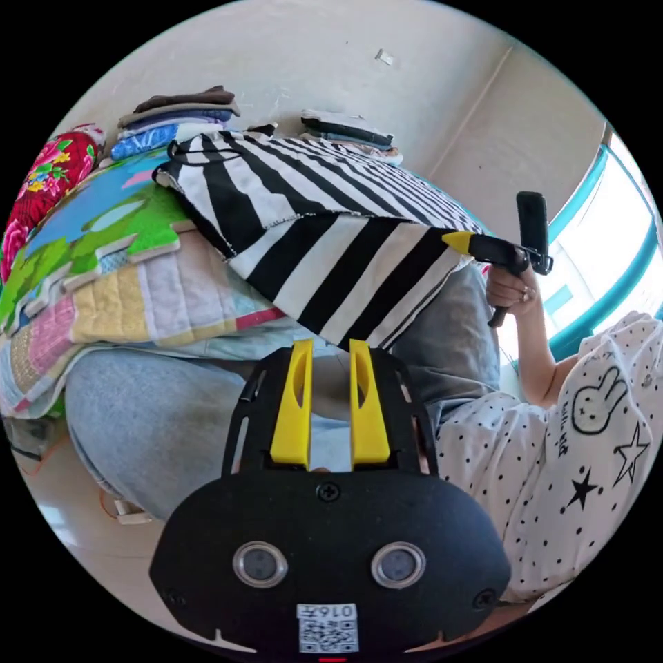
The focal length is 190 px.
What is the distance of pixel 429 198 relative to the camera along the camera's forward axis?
41.9 centimetres

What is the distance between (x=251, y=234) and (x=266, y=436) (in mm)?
167

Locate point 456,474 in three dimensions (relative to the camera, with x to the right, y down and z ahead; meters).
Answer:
(0.159, 0.178, 0.184)

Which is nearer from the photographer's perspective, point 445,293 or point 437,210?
point 437,210

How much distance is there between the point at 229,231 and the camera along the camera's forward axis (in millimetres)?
146

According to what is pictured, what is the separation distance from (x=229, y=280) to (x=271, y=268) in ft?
0.139

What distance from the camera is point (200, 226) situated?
139mm

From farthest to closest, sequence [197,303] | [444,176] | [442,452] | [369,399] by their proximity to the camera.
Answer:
[444,176], [442,452], [197,303], [369,399]

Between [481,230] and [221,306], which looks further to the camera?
[481,230]

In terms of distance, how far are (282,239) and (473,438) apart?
0.336 m

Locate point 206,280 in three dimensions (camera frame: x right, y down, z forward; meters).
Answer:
(-0.118, -0.052, 0.153)

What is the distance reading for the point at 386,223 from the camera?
180mm

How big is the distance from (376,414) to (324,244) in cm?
16.3

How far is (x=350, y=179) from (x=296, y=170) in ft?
0.314

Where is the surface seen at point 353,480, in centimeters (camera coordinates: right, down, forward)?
(0.6, 4.2, 4.8)

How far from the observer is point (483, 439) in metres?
0.192

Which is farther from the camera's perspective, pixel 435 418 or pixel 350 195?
pixel 435 418

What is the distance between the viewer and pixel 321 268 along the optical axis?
0.609 feet

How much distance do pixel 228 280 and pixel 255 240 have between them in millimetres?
45

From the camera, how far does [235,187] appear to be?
16.6 centimetres

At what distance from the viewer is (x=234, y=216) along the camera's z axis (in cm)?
14.8

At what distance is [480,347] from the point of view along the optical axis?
38.8 centimetres

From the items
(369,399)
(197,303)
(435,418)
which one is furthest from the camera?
(435,418)
